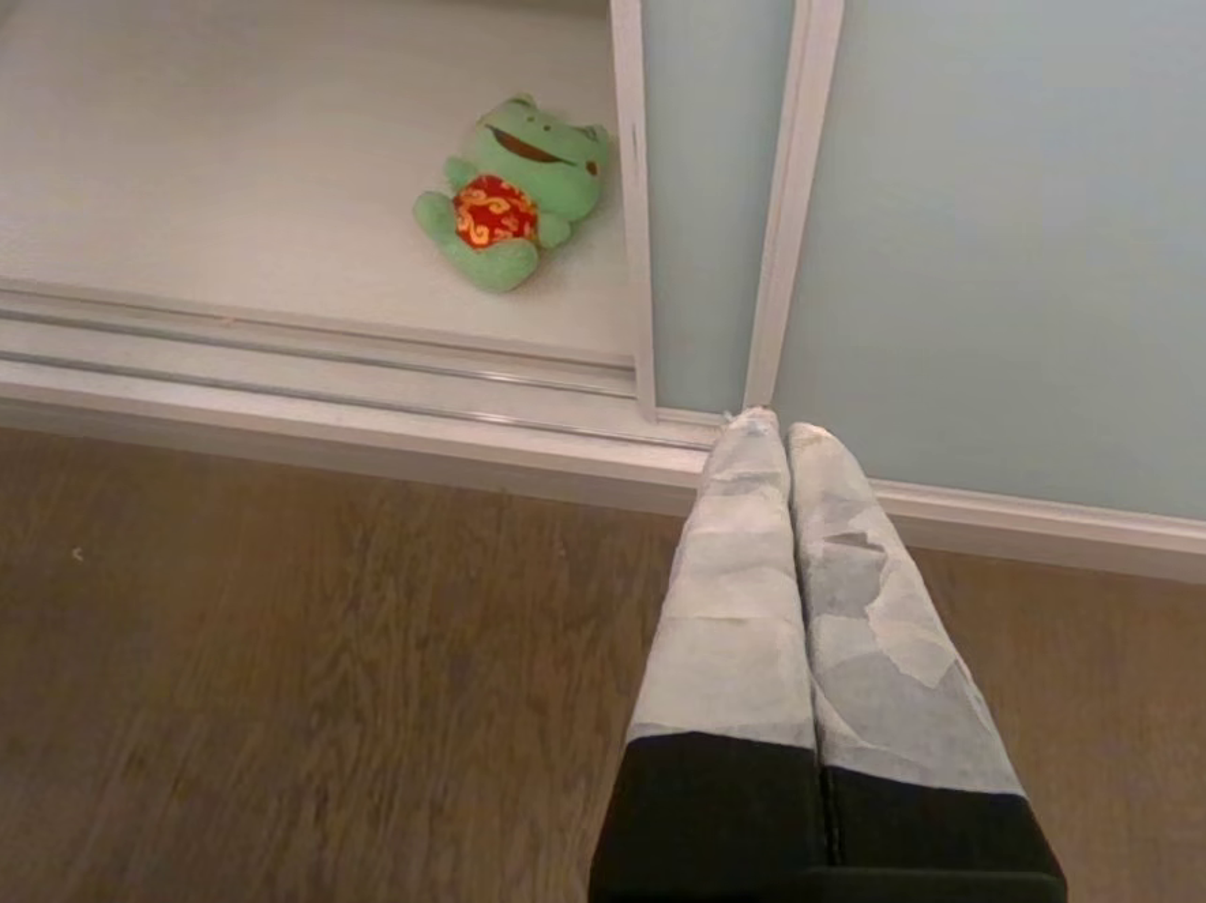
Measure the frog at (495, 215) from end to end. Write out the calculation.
Physical size ≈ 15.9 cm
Endpoints: (455, 267), (568, 123)
Size in pixels = √((568 - 455)² + (267 - 123)²) = 183 px
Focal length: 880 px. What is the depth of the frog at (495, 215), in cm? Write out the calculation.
Depth = focal length · physical size / size in pixels = 880 · 15.9 / 183 = 76.5 cm
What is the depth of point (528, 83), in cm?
88.0
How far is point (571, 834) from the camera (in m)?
0.65
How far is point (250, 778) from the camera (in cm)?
66.3
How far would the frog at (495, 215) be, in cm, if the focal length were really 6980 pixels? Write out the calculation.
Depth = focal length · physical size / size in pixels = 6980 · 15.9 / 183 = 606.5 cm
